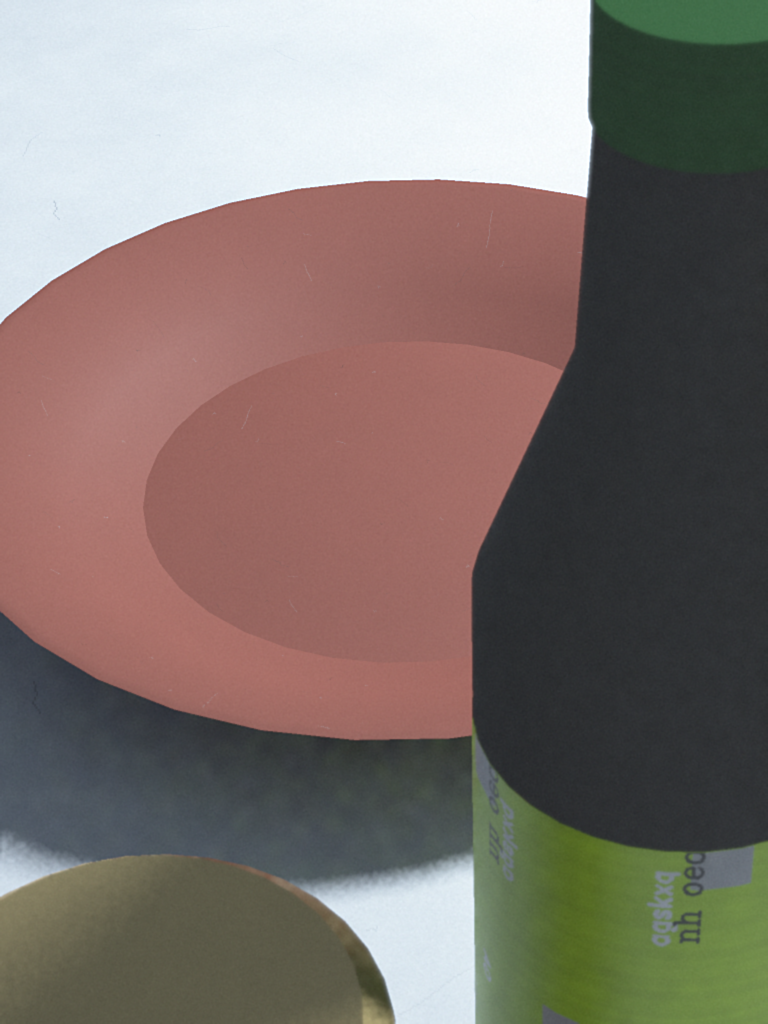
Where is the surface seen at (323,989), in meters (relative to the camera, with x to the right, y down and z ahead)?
(-0.008, 0.061, 0.315)

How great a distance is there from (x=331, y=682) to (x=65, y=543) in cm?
7.7

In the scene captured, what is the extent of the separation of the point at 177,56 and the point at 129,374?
0.625ft

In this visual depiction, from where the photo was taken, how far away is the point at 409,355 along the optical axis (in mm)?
635

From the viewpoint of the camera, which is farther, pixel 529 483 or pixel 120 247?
pixel 120 247

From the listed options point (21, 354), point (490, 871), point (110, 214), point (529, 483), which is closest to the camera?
point (529, 483)

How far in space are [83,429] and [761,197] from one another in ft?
1.079

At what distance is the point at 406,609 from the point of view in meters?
0.556

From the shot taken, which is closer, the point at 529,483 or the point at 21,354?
the point at 529,483

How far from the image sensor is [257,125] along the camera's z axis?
740 millimetres

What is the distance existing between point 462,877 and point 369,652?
67mm

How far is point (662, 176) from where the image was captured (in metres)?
0.295

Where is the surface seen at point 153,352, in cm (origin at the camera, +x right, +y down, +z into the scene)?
(-5.9, -4.1, 62.7)

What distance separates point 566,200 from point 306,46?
15.9cm

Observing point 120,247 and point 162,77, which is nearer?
point 120,247

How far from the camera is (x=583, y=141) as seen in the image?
72.7cm

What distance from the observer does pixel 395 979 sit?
47.5cm

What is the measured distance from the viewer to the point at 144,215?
0.701m

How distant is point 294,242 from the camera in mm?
653

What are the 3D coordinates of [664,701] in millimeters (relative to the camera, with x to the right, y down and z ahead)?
(37, 25, 327)

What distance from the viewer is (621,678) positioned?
0.327 metres

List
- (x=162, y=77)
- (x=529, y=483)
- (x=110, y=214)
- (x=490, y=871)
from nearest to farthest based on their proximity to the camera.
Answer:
(x=529, y=483), (x=490, y=871), (x=110, y=214), (x=162, y=77)

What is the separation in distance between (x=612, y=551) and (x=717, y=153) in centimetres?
5.8
